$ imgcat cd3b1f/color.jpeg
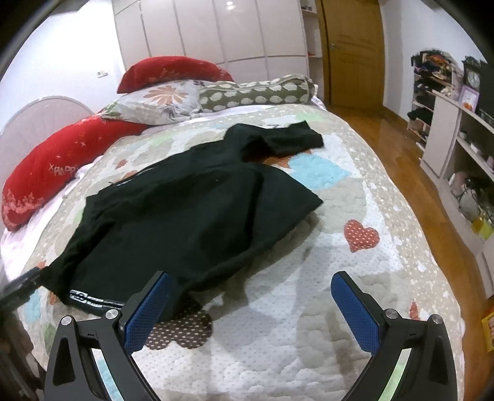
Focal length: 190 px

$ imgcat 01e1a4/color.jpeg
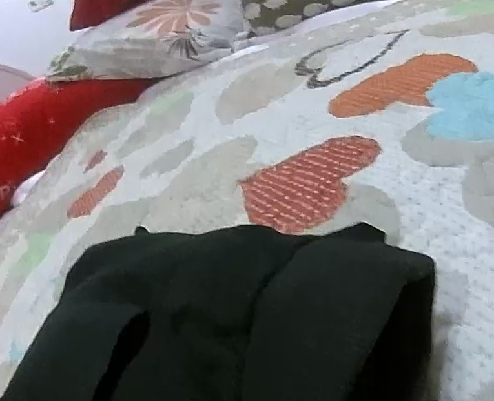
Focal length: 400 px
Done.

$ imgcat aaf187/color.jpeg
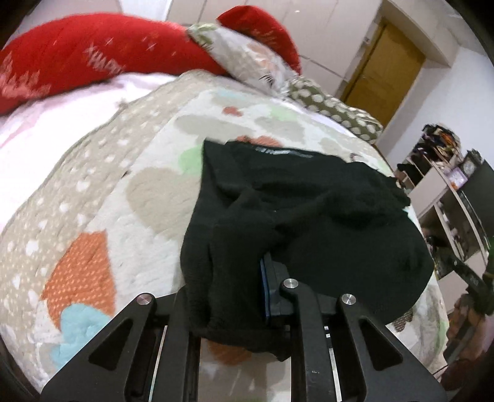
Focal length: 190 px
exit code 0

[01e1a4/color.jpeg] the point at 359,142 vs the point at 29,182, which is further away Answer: The point at 29,182
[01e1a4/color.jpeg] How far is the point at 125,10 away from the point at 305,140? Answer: About 73.9 centimetres
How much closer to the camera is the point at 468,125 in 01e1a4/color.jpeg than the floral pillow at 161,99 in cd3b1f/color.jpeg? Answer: 37.8 centimetres
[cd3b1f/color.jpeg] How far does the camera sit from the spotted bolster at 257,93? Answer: About 54.7 centimetres
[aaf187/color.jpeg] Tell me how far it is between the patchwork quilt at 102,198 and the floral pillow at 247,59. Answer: About 58.9 centimetres
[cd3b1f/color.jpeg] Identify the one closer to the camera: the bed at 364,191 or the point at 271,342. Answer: The point at 271,342
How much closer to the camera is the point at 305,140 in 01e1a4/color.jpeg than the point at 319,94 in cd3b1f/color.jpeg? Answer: 185.4 centimetres
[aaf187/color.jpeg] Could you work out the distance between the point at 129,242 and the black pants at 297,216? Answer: About 16.4 centimetres
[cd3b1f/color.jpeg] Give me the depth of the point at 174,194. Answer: About 23.5 centimetres
